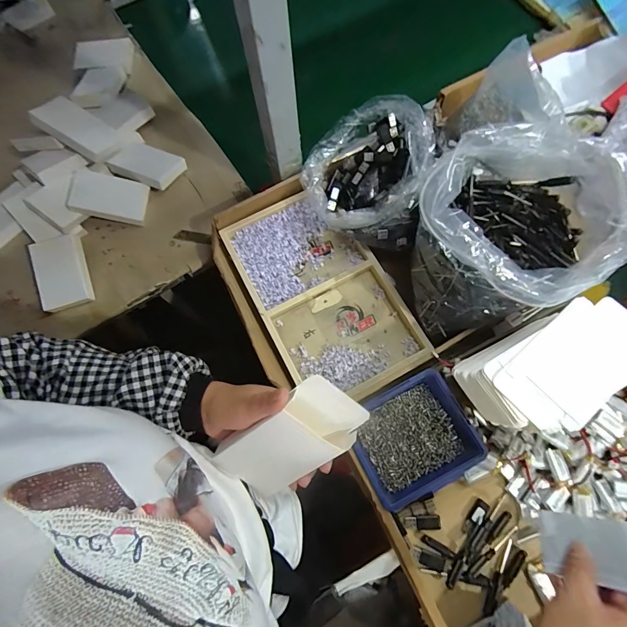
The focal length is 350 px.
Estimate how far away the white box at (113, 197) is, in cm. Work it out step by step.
Edges: (69, 189), (147, 207)
Physical size ≈ 13.4 cm
Size in the image = √((147 - 69)² + (207 - 189)²) = 80 px
Distance = focal length × physical size / size in the image = 350 × 13.4 / 80 = 58.6 cm
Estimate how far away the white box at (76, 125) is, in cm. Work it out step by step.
Edges: (41, 105), (116, 153)
Physical size ≈ 15.2 cm
Size in the image = √((116 - 41)² + (153 - 105)²) = 89 px
Distance = focal length × physical size / size in the image = 350 × 15.2 / 89 = 59.8 cm
